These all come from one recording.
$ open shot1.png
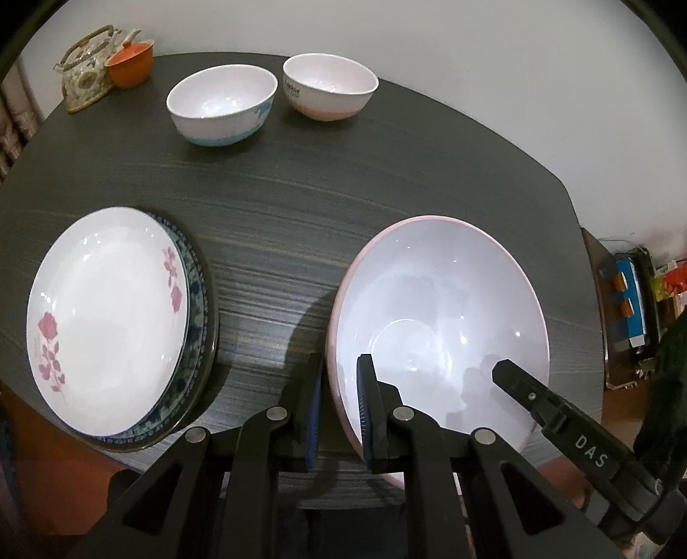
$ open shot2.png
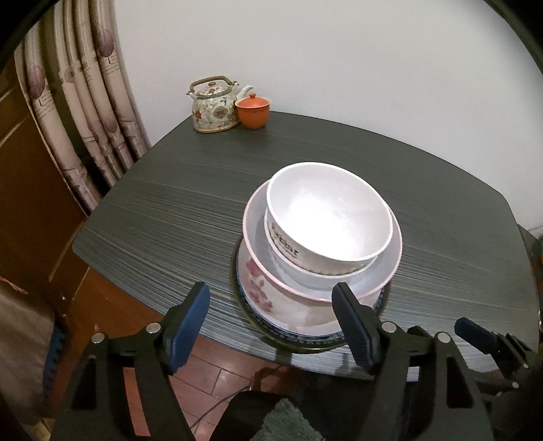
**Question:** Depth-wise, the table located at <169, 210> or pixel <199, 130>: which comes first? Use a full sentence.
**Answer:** In the depth comparison of the table located at <169, 210> and pixel <199, 130>, the closer one is the table located at <169, 210>.

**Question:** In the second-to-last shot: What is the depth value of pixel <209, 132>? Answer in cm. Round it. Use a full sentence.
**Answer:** As far as I can tell, pixel <209, 132> is 18 centimeters from the camera.

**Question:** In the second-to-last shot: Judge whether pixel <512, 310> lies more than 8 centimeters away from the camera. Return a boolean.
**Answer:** true

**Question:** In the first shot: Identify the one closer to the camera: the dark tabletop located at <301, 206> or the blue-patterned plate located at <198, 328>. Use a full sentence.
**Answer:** Comparing the dark tabletop located at <301, 206> and the blue-patterned plate located at <198, 328>, the smaller distance from the camera belongs to the blue-patterned plate.

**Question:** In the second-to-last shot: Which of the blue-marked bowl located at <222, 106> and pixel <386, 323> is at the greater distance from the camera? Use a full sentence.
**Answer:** Looking at the blue-marked bowl located at <222, 106> and pixel <386, 323>, the one further back is the blue-marked bowl located at <222, 106>.

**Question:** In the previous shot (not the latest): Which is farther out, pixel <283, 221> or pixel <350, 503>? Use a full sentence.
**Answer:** As for pixel <283, 221> and pixel <350, 503>, the farther away is pixel <283, 221>.

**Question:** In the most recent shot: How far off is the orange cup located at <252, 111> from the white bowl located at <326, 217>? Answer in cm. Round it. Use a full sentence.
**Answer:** From the white bowl located at <326, 217> to the orange cup located at <252, 111> it is 37 centimeters.

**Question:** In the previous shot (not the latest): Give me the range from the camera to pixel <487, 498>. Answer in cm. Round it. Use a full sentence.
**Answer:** The depth of pixel <487, 498> is 4 centimeters.

